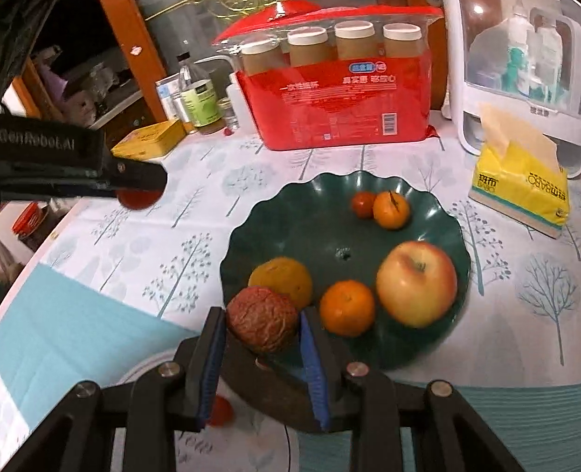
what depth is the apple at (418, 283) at 18.5 centimeters
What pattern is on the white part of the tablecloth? It is printed with grey leafy branches and small tree-like plants.
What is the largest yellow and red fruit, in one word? Apple
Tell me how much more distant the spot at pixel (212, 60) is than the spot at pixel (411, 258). 29.3 centimeters
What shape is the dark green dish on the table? Round with a scalloped edge
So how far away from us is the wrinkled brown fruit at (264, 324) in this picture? 11.1 centimeters
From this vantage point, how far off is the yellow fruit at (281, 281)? 22.2 centimeters
